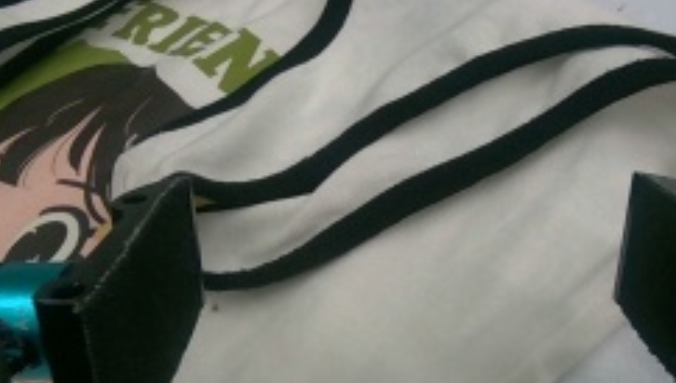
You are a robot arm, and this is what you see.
how far away is the spot at (615, 283) from the camera in this shot
Report lengths in centimetres.
=> Around 12.0 centimetres
distance camera the spot at (308, 37)
Report lengths in centimetres.
=> Around 21.1 centimetres
Estimate the distance that separates the spot at (157, 289) and the spot at (311, 325). Report lengths in centimetres.
=> Around 5.3 centimetres
